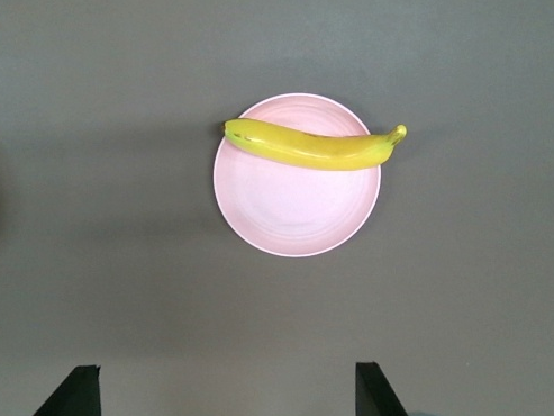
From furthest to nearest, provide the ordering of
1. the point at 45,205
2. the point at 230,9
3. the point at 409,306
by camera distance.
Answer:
the point at 409,306, the point at 45,205, the point at 230,9

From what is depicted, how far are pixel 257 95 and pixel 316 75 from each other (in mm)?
71

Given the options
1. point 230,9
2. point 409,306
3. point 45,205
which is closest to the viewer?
point 230,9

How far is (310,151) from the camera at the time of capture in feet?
1.601

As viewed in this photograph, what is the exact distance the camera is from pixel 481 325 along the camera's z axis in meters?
0.601

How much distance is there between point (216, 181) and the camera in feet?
1.696

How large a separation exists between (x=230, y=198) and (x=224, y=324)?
0.183 m

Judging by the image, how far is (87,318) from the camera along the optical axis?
23.08 inches

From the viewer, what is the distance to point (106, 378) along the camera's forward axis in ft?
2.009

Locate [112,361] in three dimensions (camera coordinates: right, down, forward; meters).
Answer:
(-0.234, 0.219, 0.605)

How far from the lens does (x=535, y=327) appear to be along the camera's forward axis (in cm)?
60.4

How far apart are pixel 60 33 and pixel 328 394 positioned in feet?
1.928

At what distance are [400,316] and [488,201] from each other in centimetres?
18.7

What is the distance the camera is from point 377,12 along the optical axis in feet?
1.618

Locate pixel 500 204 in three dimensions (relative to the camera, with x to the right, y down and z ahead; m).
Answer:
(0.280, -0.005, 0.556)

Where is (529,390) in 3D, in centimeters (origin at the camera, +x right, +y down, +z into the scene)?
(36.1, 26.2, 63.1)

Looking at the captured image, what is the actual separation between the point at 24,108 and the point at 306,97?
1.112ft

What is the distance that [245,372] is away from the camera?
2.015 feet

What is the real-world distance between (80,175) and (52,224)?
78 mm

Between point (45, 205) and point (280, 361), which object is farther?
point (280, 361)

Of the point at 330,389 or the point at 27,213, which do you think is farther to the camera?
the point at 330,389

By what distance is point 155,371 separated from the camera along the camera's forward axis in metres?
0.611

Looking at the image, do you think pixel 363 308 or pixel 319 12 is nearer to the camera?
pixel 319 12
